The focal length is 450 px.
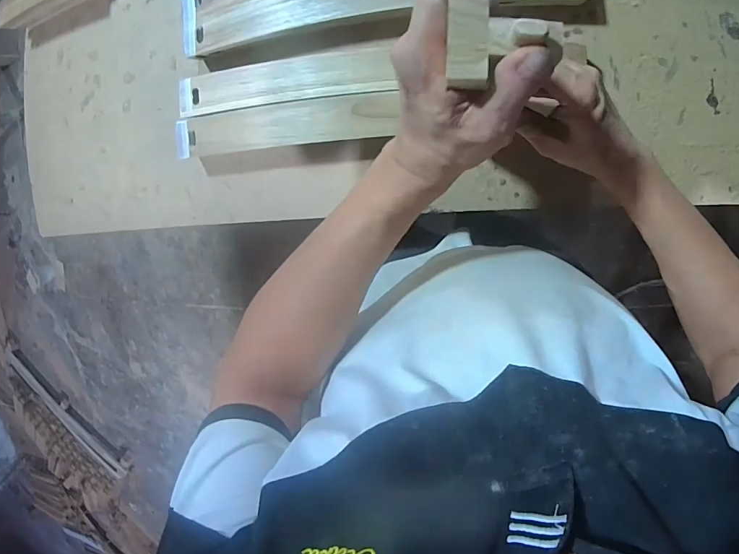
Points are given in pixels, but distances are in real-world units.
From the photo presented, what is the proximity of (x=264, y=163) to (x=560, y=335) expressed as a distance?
1.282 ft

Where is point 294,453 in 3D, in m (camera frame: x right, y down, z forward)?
(-0.049, 0.104, 0.250)

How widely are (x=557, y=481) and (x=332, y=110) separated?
0.386 meters

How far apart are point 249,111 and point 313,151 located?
0.088 meters

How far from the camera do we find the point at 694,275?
11.86 inches

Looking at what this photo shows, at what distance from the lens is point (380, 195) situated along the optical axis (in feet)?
0.958

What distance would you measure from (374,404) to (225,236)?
1.298 meters

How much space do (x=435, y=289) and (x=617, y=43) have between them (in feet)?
1.120

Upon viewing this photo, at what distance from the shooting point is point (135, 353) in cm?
182.0

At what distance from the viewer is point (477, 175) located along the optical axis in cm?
46.2

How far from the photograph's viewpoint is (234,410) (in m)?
0.322

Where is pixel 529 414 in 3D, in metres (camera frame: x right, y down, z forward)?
(0.085, 0.078, 0.227)

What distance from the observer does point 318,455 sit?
0.240 meters

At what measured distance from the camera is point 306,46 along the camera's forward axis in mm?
445

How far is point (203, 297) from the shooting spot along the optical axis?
160.0cm

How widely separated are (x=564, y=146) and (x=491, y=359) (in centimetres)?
17.3

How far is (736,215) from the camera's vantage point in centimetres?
101.4

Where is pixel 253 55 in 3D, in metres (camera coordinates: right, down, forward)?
(-0.146, -0.245, 0.455)
